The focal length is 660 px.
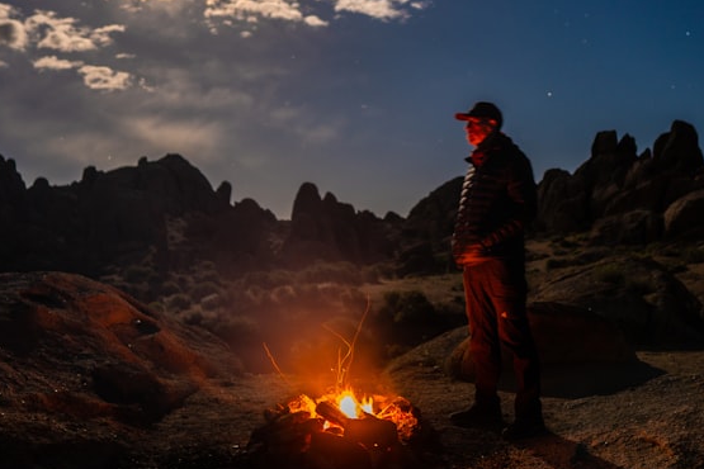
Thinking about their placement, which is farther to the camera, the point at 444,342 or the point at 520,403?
the point at 444,342

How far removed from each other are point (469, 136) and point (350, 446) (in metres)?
3.21

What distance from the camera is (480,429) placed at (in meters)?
6.63

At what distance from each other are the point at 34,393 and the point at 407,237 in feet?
203

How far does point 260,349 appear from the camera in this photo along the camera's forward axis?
1497 cm

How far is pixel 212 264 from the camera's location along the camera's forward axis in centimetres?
4883

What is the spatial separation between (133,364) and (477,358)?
424 cm

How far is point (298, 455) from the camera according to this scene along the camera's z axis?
5447 mm

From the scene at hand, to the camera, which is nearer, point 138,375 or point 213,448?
point 213,448

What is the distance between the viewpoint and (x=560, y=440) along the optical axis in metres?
5.92

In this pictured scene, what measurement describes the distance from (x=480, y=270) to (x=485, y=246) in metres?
0.31

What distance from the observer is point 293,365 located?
44.1 ft

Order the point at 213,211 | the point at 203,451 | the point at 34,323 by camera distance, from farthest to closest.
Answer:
the point at 213,211 > the point at 34,323 > the point at 203,451

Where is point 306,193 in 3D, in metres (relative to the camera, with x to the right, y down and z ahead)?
(-4.00, -3.73, 59.33)

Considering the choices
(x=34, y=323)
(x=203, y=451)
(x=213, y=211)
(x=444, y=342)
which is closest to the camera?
(x=203, y=451)

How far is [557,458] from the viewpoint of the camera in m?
5.50

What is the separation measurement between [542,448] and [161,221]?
5495 centimetres

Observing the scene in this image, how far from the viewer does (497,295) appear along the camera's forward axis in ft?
20.6

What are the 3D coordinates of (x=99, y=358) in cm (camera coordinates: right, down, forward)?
(-284, 139, 790)

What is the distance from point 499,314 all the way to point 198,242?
54959mm

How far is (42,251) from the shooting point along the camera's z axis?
4664 cm

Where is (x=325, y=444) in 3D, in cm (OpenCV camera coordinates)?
(-20, 167, 547)

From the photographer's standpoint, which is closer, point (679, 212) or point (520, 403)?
point (520, 403)
